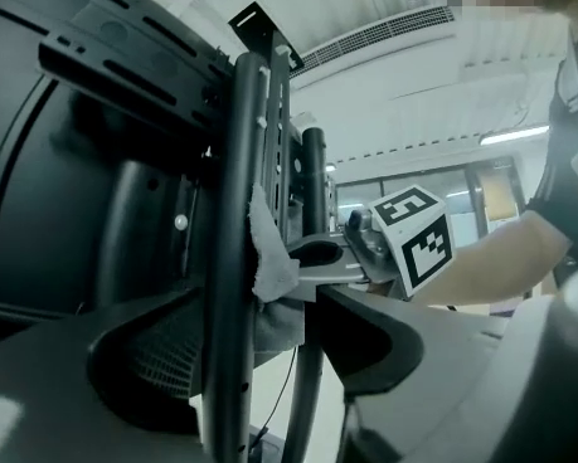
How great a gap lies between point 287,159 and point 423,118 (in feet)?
9.764

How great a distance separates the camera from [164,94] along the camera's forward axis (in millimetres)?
134

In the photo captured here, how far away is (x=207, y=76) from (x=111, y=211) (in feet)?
0.678

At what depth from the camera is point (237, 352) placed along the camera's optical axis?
6.30 inches

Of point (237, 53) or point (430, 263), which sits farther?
point (237, 53)

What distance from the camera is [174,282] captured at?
205 millimetres

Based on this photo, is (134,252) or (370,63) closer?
(134,252)

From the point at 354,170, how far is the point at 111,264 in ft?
13.114

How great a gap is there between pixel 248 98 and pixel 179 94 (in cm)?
8.0

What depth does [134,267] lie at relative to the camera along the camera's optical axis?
0.168 meters

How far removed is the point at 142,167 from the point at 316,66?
160.1cm

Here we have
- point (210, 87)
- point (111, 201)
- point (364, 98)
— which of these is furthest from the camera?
point (364, 98)

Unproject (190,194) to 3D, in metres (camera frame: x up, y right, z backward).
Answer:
(0.045, -0.125, -0.219)

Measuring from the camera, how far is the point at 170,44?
0.415 ft

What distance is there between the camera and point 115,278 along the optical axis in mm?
153

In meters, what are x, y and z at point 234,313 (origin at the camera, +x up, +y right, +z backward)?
(-0.074, -0.046, -0.161)

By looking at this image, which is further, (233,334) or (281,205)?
(281,205)

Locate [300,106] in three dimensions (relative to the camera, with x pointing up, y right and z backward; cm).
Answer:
(121.7, 14.4, -162.0)

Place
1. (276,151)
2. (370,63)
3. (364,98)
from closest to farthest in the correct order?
(276,151)
(370,63)
(364,98)

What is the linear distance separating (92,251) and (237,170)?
7.05 inches

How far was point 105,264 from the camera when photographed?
5.88 inches

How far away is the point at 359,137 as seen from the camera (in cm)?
273.1

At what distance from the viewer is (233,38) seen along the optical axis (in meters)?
1.044
